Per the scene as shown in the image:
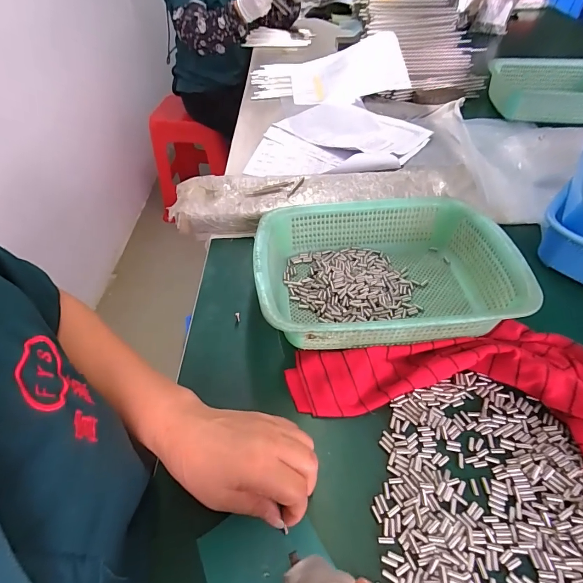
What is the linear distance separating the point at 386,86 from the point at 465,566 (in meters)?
0.941

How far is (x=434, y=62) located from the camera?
0.948 metres

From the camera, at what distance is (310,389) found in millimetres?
377

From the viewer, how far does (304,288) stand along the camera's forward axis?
46.3 centimetres

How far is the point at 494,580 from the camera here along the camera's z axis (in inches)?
10.82

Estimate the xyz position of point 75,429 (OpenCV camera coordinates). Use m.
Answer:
(-0.121, 0.078, 0.198)

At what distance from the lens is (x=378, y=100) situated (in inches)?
35.06

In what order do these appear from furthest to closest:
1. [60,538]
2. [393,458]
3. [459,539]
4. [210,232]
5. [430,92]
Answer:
[430,92] > [210,232] > [393,458] > [459,539] > [60,538]

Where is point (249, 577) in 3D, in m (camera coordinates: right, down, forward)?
(-0.034, 0.227, 0.279)

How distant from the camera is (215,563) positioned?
0.936 ft

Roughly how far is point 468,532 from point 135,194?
5.687 feet

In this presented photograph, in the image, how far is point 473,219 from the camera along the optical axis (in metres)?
0.462

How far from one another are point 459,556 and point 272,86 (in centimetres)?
100.9

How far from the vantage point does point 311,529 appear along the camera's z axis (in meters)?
0.298

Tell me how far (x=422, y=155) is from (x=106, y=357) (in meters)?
0.682

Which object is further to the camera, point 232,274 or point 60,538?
point 232,274

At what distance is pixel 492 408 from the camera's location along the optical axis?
36.7 cm

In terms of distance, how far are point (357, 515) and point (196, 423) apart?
6.36 inches

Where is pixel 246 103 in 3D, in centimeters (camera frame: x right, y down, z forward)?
(-11.3, -47.0, 87.8)

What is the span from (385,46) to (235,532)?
41.99 inches

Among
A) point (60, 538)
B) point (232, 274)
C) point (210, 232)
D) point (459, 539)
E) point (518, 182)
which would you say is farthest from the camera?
point (518, 182)

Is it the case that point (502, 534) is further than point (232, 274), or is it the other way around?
point (232, 274)

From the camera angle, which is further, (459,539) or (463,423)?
(463,423)
